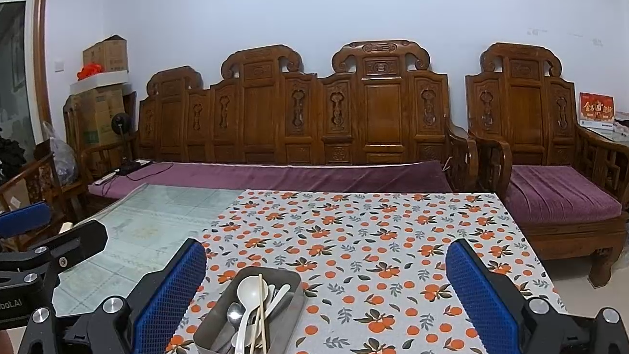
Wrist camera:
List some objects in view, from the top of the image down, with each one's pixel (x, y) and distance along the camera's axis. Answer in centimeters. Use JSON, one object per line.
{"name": "cardboard box", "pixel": [111, 53], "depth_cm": 177.0}
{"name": "carved wooden sofa", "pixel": [382, 102], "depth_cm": 152.0}
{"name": "cardboard box", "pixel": [94, 109], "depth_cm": 161.3}
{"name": "black fan", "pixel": [121, 122], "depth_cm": 167.0}
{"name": "purple seat cushion", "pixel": [428, 177], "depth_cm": 129.6}
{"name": "purple seat cushion", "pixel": [535, 194], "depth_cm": 93.9}
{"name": "metal spoon", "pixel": [235, 312], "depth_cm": 44.7}

